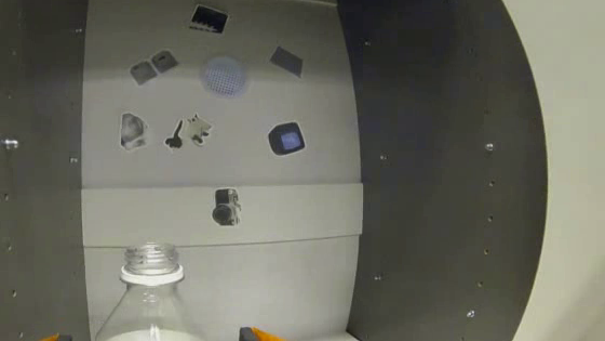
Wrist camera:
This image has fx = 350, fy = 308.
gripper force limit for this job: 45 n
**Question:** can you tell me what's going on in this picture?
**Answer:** a clear bottle with no cap stands near orange-tipped gripper fingers, in front of a pale panel with stickers on it and dark panels on both sides.

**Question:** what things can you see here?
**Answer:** there's an open clear bottle, several stickers on a pale surface, dark side panels with screws or holes, and bits of an orange and black gripper.

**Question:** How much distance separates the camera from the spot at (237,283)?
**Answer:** 372 mm.

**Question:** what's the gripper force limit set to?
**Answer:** the gripper force limit is 45 n.

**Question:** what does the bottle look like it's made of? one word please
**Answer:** plastic

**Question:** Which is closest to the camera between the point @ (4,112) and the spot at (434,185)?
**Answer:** The point @ (4,112).

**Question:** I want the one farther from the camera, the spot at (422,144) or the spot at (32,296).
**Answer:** The spot at (422,144).

